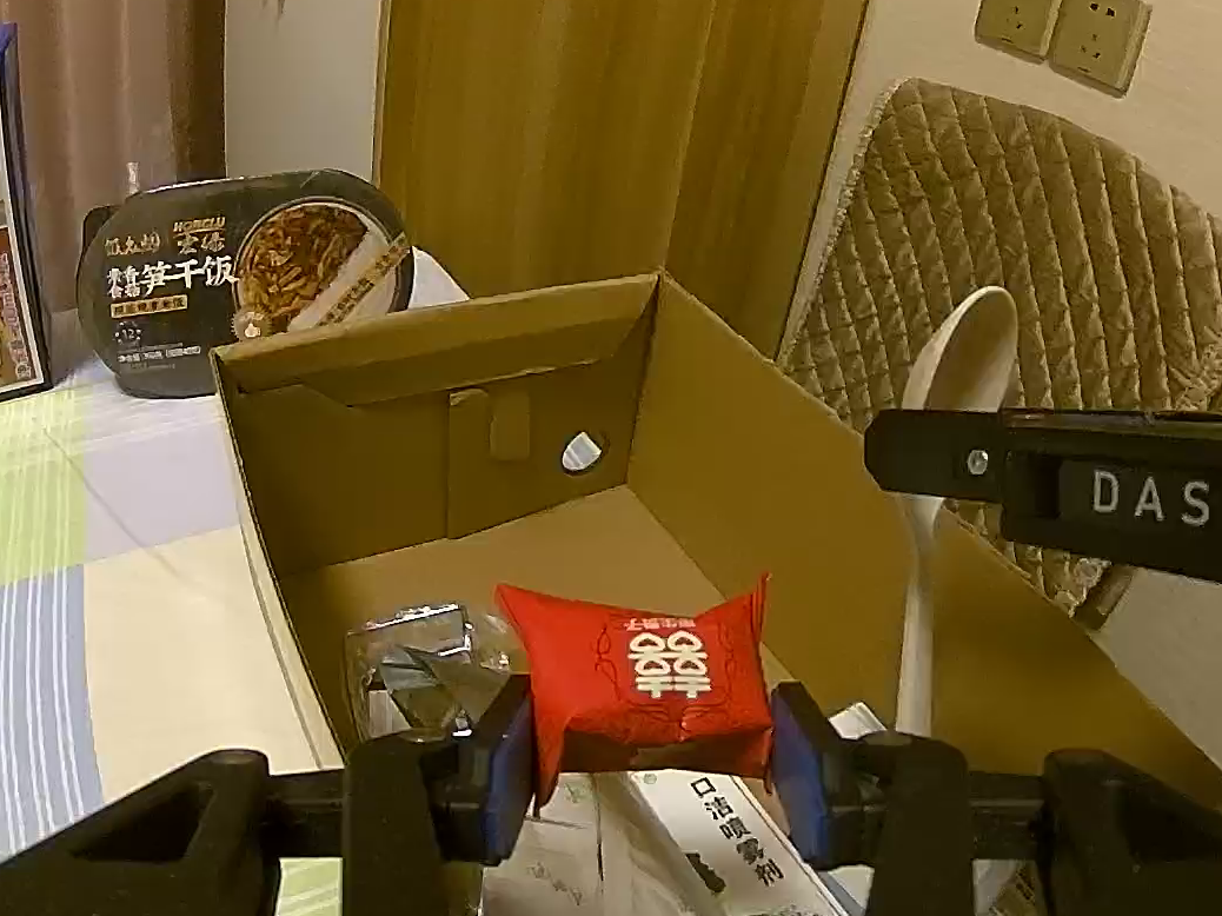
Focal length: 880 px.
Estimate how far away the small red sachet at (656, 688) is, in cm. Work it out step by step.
Actual size ~ 4.0 cm
Endpoints: (532, 693), (764, 685)
Apparent size = sqrt((764 - 532)**2 + (693 - 685)**2) = 232 px
Depth = focal length * actual size / apparent size = 880 * 4.0 / 232 = 15.2 cm
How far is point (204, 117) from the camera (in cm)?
118.1
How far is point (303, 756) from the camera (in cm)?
32.2
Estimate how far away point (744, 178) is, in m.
0.86
